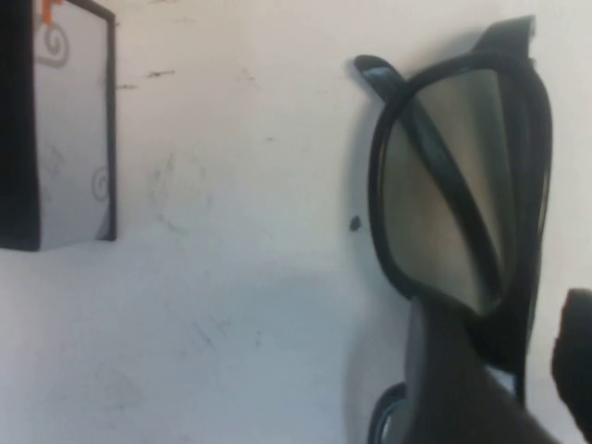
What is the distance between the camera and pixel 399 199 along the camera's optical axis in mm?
142

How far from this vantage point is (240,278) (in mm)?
153

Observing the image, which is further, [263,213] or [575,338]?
[263,213]

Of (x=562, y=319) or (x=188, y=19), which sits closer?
(x=562, y=319)

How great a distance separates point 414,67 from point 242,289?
73 millimetres

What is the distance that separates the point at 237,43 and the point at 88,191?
0.186ft

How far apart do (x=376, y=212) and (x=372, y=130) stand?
0.069 ft

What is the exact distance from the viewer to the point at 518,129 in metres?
0.129

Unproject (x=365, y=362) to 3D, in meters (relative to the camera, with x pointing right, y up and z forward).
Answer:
(0.019, -0.034, 0.150)

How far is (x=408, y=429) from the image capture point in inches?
2.57

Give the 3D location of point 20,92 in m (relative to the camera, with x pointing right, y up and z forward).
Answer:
(-0.063, 0.033, 0.131)

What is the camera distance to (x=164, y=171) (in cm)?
15.9

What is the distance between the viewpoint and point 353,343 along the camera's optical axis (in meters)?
0.147

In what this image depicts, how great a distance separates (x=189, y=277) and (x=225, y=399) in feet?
0.117

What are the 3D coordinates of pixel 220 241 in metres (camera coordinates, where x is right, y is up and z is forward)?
(-0.020, -0.002, 0.153)

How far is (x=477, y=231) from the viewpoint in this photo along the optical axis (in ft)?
0.450

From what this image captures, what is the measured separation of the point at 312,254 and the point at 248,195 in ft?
0.076

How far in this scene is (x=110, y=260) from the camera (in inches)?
6.55

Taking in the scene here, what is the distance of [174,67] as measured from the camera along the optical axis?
156 mm

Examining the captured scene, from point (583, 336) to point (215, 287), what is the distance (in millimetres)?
92
